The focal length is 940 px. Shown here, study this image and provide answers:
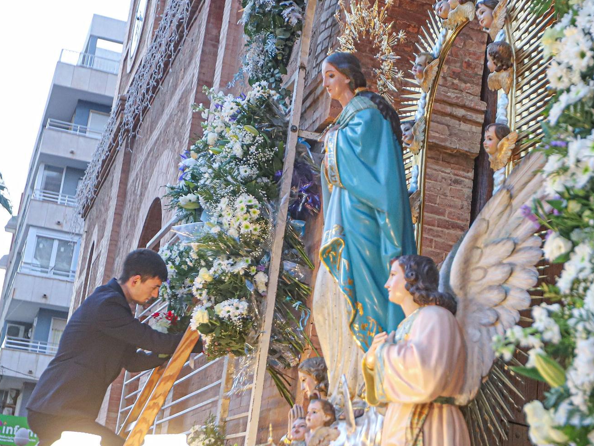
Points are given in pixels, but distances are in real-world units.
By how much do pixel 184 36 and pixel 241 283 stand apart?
829 cm

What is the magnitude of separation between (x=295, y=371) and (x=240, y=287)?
0.72 meters

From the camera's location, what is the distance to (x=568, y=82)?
3034mm

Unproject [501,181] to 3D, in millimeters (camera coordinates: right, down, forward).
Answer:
(1051, -210, 4871)

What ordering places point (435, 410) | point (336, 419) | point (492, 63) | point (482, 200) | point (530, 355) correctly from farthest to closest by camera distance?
point (482, 200), point (492, 63), point (336, 419), point (435, 410), point (530, 355)

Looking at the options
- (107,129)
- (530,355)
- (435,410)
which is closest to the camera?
(530,355)

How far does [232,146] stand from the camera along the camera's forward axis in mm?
6383

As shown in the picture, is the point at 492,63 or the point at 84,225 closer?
the point at 492,63

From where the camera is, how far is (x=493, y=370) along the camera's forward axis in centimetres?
432

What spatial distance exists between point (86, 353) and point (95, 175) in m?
13.2

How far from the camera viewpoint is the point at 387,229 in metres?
4.79

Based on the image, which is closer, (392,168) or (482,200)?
(392,168)

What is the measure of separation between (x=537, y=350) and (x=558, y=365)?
7 centimetres

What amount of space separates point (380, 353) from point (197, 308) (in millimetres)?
2213

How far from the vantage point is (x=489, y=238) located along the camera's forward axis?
4324 millimetres

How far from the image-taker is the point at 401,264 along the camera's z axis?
414cm

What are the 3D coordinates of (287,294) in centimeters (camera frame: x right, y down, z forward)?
(-6, 48, 624)

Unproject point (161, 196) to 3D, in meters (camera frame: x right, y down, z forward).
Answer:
(-1.76, -0.35, 12.06)

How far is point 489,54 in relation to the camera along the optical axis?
582 cm

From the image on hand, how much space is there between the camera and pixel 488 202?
432 cm

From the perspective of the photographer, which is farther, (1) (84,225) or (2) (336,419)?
(1) (84,225)

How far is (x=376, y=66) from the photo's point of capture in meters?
7.23

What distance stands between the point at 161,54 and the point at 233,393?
869cm
